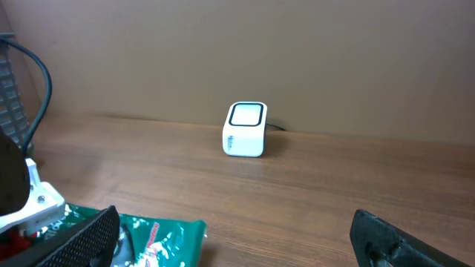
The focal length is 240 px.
If depth keying removed only the more distant of the green pouch and the white scanner, would the white scanner stay in the picture?
A. no
B. yes
A
Interpolating halfway from the white scanner toward the green pouch, is the new point to the right or left of where you started?
A. left
B. right
A
In the camera's view, shifting the gripper which way, left or right, would narrow the sideways gap to the green pouch?
A. left
B. right
A
Dragging both straight at the camera, does the green pouch reach it after the white scanner?
A. no
B. yes
A
